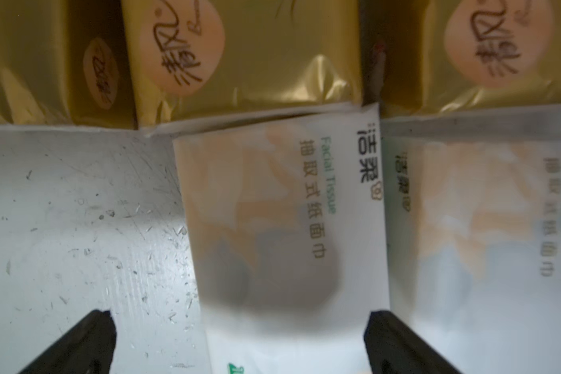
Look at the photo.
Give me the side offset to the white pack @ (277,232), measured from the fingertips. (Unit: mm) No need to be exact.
Right by 16 millimeters
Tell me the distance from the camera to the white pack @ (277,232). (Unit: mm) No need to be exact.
Approximately 115 millimeters
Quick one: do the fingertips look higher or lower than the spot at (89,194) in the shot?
Lower
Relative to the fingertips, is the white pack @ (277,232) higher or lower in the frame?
Higher
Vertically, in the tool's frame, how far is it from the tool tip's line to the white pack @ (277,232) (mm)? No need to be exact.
Up by 15 millimeters
